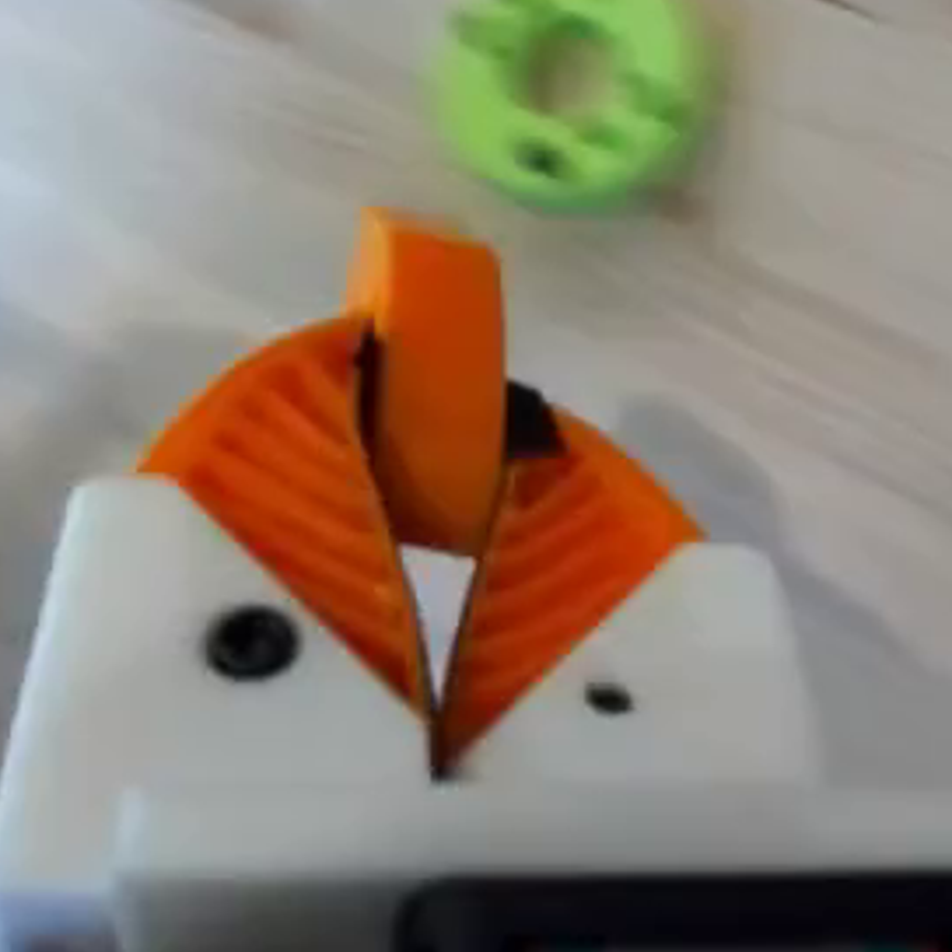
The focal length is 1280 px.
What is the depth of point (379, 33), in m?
0.467
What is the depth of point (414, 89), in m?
0.456
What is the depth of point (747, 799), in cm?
11.4
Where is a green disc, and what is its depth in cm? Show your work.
Pixel: (568, 155)
Endpoints: (435, 80), (708, 80)
Size in pixels = 708 - 435 = 273 px
Physical size: about 9.0 cm
Distance from the camera = focal length * physical size / size in pixels = 1280 * 9.0 / 273 = 42.2 cm
